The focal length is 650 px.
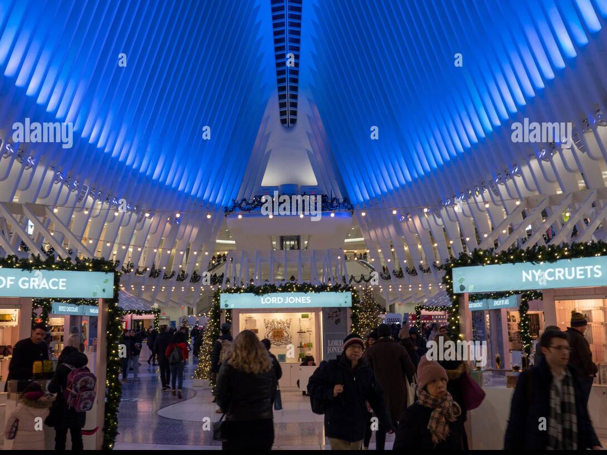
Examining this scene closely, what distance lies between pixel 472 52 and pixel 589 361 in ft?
46.7

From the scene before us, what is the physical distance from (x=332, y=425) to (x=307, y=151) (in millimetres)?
41148

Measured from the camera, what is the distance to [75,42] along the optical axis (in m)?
17.5

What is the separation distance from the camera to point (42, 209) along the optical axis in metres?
11.4

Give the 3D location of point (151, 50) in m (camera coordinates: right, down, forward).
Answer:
(-5.24, -6.09, 22.28)

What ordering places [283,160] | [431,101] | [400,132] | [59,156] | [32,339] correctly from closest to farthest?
[32,339] → [59,156] → [431,101] → [400,132] → [283,160]

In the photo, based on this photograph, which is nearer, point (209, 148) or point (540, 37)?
point (540, 37)

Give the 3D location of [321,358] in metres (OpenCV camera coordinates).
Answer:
(0.45, 3.36, 16.60)

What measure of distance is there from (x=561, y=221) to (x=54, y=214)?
11.2 metres

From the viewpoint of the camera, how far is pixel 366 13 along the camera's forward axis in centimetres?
2541

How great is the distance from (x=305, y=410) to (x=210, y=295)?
36.0m

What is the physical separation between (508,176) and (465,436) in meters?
17.4

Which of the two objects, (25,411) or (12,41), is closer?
(25,411)

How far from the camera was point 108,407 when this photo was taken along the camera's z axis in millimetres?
8203

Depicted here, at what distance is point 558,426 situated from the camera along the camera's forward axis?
3.53m

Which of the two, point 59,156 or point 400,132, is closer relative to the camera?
point 59,156

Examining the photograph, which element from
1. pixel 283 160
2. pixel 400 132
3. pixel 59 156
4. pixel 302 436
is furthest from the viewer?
pixel 283 160

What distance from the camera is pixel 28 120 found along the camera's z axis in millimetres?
16778

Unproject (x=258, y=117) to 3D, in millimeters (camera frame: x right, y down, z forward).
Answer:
(-2856, -7029, 41537)

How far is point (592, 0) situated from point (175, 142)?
61.6 ft

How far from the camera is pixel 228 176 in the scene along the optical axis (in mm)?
38602

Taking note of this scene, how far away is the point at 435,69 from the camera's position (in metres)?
22.4

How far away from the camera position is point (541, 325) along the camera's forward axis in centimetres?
1830
